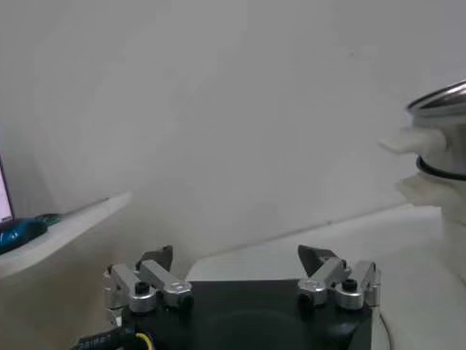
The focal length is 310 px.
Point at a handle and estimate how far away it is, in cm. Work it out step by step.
Position in the image: (424, 192)
Endpoints: (399, 183), (458, 205)
Span in pixels = sqrt((458 - 399)^2 + (205 - 183)^2) = 63 px
True span ≈ 6.7 cm
Depth = focal length * true span / span in pixels = 310 * 6.7 / 63 = 33.0 cm
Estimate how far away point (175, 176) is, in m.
0.725
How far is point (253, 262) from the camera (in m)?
0.624
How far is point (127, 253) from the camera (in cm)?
78.6
